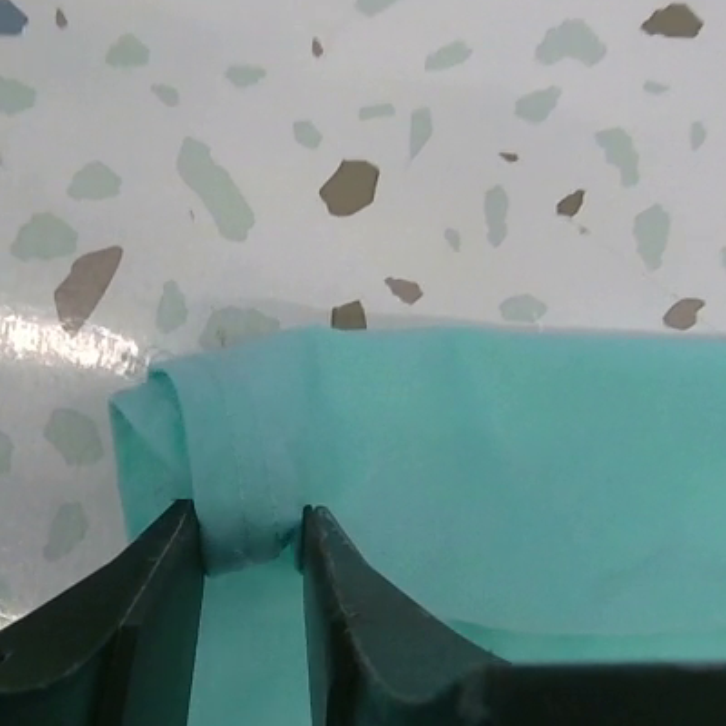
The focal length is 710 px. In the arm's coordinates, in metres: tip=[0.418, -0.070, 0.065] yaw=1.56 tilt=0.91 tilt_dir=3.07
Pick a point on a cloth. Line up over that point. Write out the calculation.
Cloth: pixel (576, 496)
Spot straight below the gripper: (249, 513)
Error right in the image: about 0.095 m
Error up in the image: about 0.002 m
Image right, in the arm's axes = (cos(yaw), sin(yaw)) = (cos(1.56), sin(1.56)) = (0.011, 1.000)
Image up, in the arm's axes = (-sin(yaw), cos(yaw)) = (-1.000, 0.011)
Move = error right * image right + error up * image up = 0.095 * (0.011, 1.000) + 0.002 * (-1.000, 0.011) = (-0.001, 0.095) m
Target = tip + move = (0.418, -0.070) + (-0.001, 0.095) = (0.417, 0.025) m
Distance to move = sqrt((-0.001)^2 + 0.095^2) = 0.095 m
Lined up already (within 0.02 m)? 0.095 >= 0.02, so no
